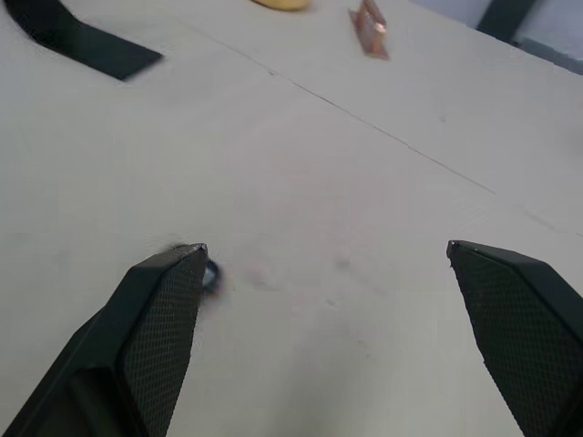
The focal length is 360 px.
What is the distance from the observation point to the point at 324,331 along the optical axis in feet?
0.583

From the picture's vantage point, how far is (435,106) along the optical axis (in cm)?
37.2

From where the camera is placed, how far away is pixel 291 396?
0.143 metres

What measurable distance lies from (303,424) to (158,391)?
0.283 feet

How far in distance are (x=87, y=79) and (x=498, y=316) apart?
32.3 centimetres

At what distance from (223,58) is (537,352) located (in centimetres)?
35.7

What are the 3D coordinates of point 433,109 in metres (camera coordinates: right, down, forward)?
(0.147, -0.112, 0.366)

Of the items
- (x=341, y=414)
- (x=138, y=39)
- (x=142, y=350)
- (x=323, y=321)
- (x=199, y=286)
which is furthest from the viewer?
(x=138, y=39)

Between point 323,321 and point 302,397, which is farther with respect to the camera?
point 323,321

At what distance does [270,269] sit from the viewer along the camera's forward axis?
7.93 inches

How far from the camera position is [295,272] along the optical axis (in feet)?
0.666

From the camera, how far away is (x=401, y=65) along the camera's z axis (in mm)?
426

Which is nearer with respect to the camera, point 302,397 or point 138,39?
point 302,397

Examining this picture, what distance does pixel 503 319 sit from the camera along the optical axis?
0.077m

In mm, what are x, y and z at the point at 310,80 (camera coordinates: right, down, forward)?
(20, -137, 356)

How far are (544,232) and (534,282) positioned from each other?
0.821 feet

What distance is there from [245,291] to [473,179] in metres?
0.221

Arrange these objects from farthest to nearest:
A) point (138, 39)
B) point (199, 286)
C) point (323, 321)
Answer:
point (138, 39) > point (323, 321) > point (199, 286)

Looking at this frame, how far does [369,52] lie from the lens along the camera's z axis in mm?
430

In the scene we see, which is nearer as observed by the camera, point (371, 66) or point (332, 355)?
point (332, 355)

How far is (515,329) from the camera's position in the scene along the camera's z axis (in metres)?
0.073

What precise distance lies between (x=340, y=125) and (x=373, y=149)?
0.038 metres

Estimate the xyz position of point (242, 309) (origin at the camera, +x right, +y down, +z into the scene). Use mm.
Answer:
(-24, 46, 180)
